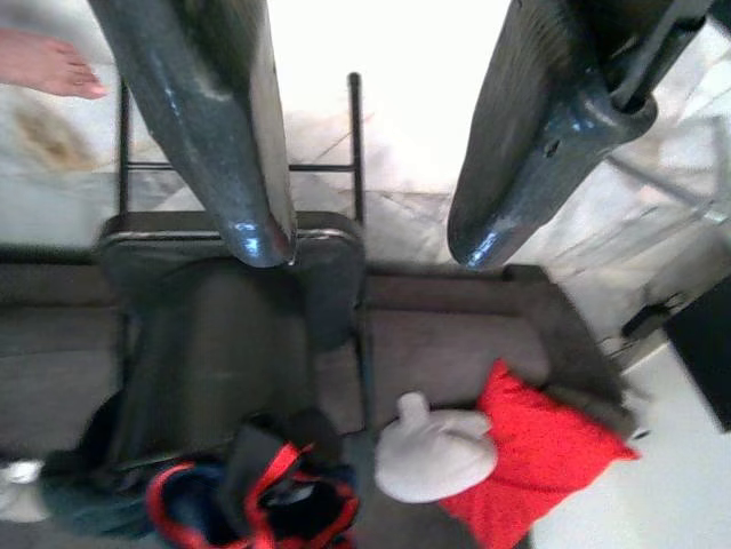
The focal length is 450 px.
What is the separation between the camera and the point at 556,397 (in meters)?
1.073

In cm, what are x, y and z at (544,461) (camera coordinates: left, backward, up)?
(-39.6, -100.9, -40.2)

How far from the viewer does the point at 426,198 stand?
1.142m

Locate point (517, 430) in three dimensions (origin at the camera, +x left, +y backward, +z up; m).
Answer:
(-0.335, -1.004, -0.331)

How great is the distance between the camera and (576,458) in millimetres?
982

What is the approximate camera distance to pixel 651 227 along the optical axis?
138.9 centimetres

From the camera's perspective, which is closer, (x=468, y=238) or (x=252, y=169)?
(x=252, y=169)

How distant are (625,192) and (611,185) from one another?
63 millimetres

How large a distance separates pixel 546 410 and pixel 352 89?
78.4 cm

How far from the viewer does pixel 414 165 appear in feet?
3.452

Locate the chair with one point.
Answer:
(230, 309)

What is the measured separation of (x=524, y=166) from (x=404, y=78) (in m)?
0.900

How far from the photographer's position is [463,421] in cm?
101.9

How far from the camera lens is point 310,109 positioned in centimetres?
90.6

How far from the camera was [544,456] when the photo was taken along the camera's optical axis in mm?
1005

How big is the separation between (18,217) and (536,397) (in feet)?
3.994

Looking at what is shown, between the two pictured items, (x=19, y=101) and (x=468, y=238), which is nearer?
(x=468, y=238)

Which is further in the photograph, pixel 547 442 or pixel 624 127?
pixel 547 442
